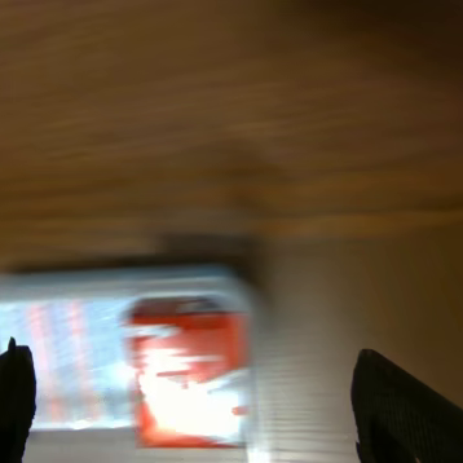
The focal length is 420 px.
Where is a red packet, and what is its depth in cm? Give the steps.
Position in the image: (189, 344)
Edge pixels: (136, 375), (248, 371)
Span in pixels = sqrt((248 - 136)**2 + (375 - 371)**2) = 112 px
Real span ~ 6.6 cm
Depth = focal length * real span / span in pixels = 420 * 6.6 / 112 = 24.8 cm
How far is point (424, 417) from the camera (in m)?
0.069
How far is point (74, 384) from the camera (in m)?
0.303
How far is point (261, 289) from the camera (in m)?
0.297
